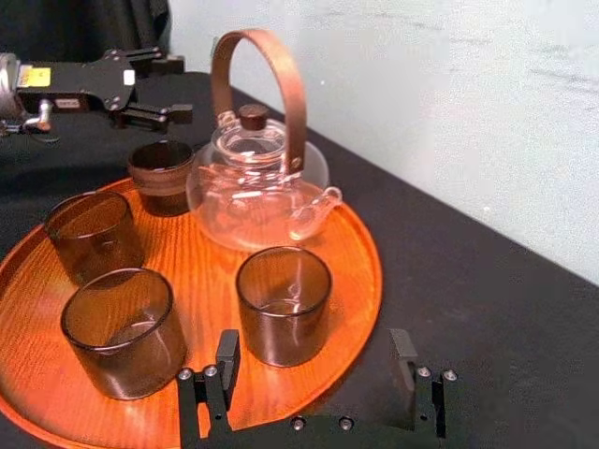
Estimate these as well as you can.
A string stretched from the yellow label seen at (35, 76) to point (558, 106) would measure 46.6 cm.
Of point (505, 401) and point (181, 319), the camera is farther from point (181, 319).
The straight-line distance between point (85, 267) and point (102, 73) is 19.0 cm.
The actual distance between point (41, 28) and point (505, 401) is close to 107.3 cm.
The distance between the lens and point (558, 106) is 31.7 cm.
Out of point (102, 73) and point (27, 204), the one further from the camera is point (27, 204).
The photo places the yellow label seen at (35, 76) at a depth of 33.1 cm.
